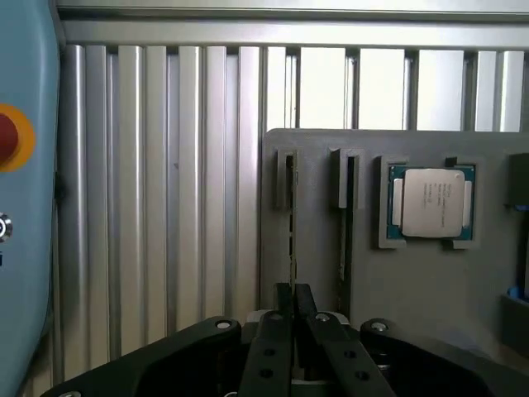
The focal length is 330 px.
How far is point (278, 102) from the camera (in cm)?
21.7
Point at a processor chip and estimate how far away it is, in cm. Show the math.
Location: (434, 190)
Endpoints: (432, 237), (434, 169)
Span in pixels = √((434 - 432)² + (237 - 169)²) = 68 px
True span ≈ 4.2 cm
Depth = focal length × true span / span in pixels = 330 × 4.2 / 68 = 20.4 cm
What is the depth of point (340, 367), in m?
0.077
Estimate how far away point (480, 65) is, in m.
0.216
